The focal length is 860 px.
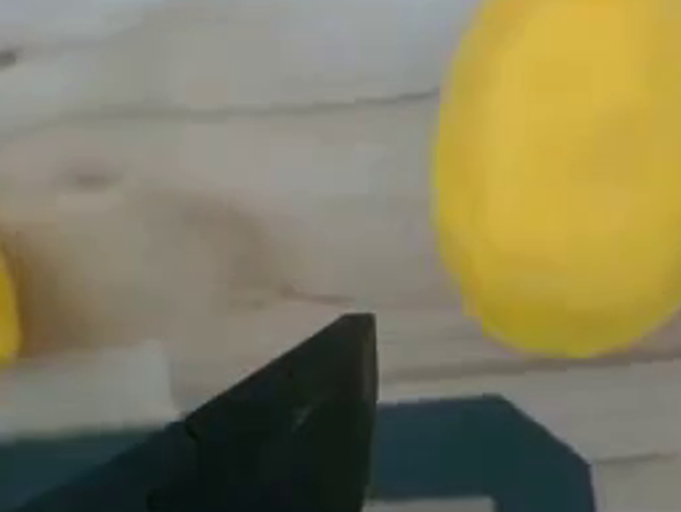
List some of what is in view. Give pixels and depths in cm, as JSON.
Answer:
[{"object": "lemon", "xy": [602, 136], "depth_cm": 14.1}]

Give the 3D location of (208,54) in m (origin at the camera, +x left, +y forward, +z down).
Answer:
(0.033, 0.225, -0.051)

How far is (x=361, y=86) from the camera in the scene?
8.39 inches

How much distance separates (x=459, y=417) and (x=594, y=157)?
10.0 centimetres

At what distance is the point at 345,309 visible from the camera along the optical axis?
0.745ft

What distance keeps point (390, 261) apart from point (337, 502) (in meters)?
0.135

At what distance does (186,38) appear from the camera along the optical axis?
8.92 inches

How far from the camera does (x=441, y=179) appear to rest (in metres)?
0.163

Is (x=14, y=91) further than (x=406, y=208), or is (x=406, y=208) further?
(x=14, y=91)

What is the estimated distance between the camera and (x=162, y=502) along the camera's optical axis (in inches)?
2.54

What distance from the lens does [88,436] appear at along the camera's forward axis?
0.862 ft

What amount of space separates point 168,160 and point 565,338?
0.122 metres

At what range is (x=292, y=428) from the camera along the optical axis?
0.076 meters

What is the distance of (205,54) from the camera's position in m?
0.226

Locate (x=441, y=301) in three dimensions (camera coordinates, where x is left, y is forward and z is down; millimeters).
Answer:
(-26, 218, 11)

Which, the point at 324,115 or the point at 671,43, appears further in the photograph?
the point at 324,115

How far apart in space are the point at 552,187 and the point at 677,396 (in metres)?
0.085
